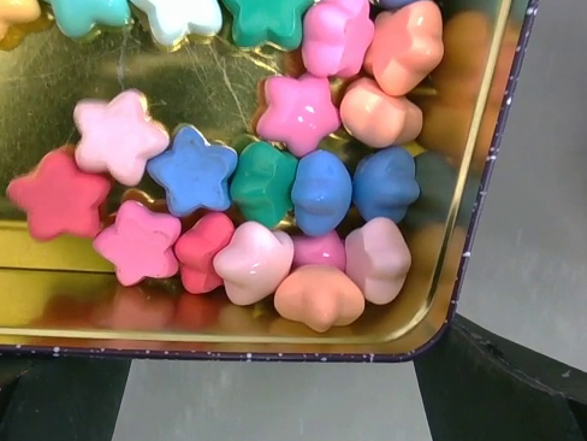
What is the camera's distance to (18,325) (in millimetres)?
94

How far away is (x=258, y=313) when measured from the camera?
0.378 ft

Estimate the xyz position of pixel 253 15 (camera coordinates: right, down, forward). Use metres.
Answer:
(-0.010, -0.048, 0.113)

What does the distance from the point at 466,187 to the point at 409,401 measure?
0.374 ft

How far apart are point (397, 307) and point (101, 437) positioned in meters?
0.083

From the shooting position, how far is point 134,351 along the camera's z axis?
9.6cm

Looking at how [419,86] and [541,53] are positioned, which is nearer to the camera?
[419,86]

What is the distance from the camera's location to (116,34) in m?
0.115

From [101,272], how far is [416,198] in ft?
0.279

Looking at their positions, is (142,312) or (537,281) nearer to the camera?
(142,312)

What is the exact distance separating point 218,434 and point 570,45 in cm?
18.1

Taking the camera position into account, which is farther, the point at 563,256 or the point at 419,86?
the point at 563,256

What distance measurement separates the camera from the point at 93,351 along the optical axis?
0.094 meters

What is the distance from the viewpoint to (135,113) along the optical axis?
11.0 cm

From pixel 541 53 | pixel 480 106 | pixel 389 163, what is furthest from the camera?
pixel 541 53

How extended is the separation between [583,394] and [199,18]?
0.351 feet

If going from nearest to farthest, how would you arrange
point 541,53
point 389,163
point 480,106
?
point 480,106 → point 389,163 → point 541,53

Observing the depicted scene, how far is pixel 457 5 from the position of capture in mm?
113

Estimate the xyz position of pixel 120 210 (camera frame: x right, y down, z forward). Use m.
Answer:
(-0.043, -0.003, 0.114)

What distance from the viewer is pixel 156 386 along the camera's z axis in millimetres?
156

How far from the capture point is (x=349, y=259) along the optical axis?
0.400ft

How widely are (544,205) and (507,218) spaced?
1.5 cm

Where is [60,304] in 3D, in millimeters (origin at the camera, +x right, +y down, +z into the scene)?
(-55, 20, 106)
